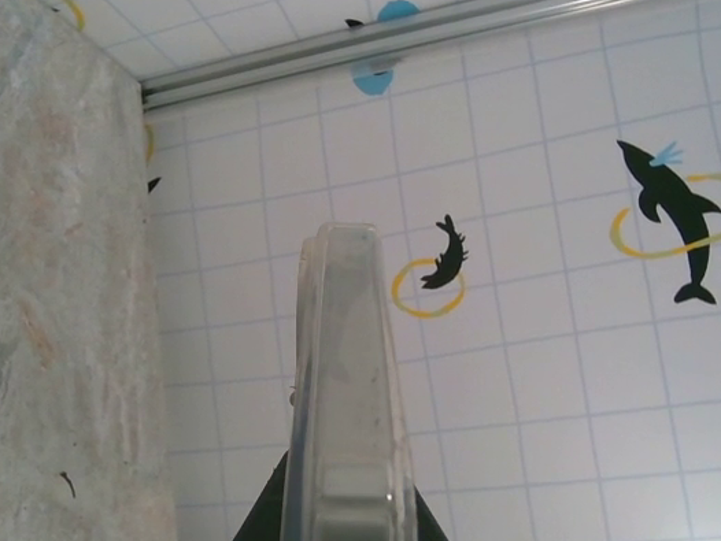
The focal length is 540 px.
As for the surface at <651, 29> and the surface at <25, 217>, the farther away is the surface at <651, 29>.
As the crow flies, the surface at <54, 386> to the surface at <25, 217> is five inches.
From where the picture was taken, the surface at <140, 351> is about twenty-one inches away.
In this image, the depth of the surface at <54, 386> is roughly sixteen inches.
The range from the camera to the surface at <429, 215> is twenty-four inches.
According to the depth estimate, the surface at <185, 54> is twenty-four inches from the camera.
